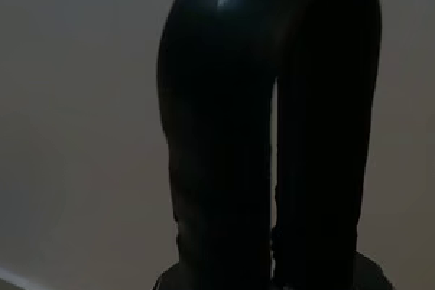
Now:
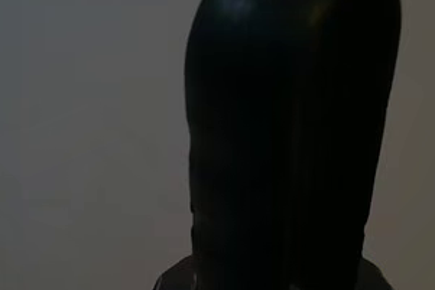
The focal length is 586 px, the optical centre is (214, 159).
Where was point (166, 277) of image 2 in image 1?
on the gripper
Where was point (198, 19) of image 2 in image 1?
on the gripper
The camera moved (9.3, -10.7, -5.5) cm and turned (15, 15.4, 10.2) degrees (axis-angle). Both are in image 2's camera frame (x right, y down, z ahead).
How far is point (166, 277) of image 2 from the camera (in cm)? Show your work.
Same point in image 1: it moves with the camera, so can't triangulate
Depth by eye: about 8.5 cm
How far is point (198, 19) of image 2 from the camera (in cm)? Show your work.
Same point in image 1: it moves with the camera, so can't triangulate
Depth by eye: about 6.5 cm
